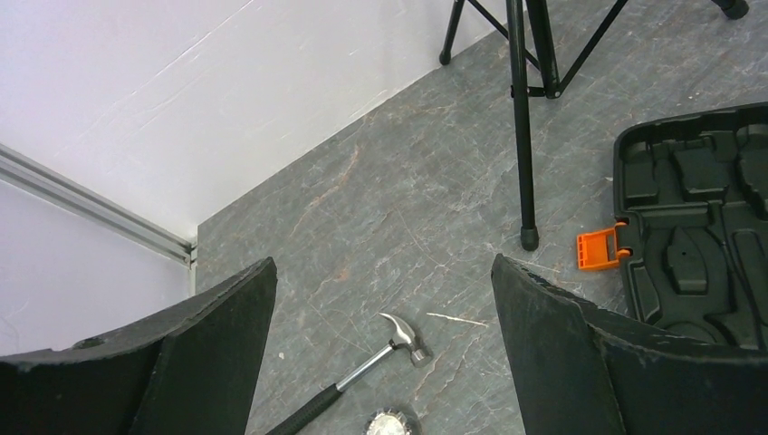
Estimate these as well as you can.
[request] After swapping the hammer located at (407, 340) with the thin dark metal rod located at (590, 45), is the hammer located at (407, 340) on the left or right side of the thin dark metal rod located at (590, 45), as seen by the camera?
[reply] right
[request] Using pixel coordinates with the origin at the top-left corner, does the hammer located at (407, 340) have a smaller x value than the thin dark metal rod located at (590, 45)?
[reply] yes
